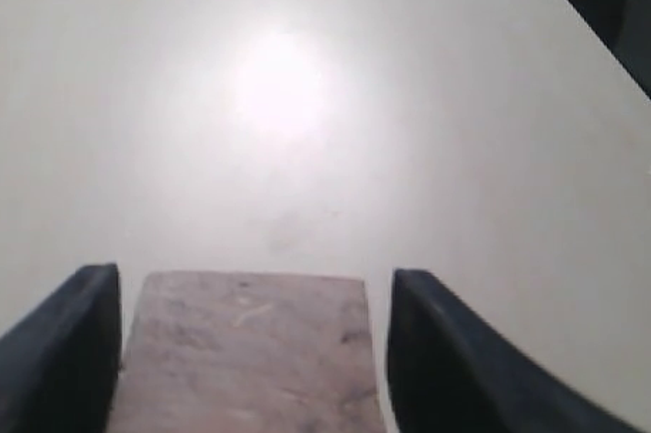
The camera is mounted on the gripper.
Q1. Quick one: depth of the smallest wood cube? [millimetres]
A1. 100 millimeters

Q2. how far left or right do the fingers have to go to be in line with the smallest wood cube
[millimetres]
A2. 2 millimeters left

